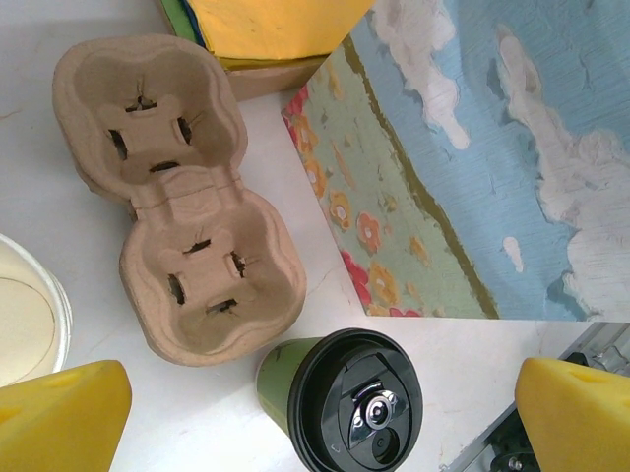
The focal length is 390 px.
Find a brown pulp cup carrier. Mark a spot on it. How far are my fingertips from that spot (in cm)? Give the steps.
Where the fingertips would meet: at (322, 379), depth ≈ 9.4 cm
Brown pulp cup carrier: at (213, 275), depth ≈ 28.0 cm
Ahead = object depth − fingertip depth = 28.0 − 9.4 = 18.6 cm
Right of the fingertips ≈ -7.6 cm
Down from the fingertips ≈ -0.6 cm
Total distance = √(ahead² + right² + down²) = √(18.6² + (-7.6)² + (-0.6)²) = 20.1 cm
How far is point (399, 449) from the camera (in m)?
0.22
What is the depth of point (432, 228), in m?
0.24
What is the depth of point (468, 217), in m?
0.21
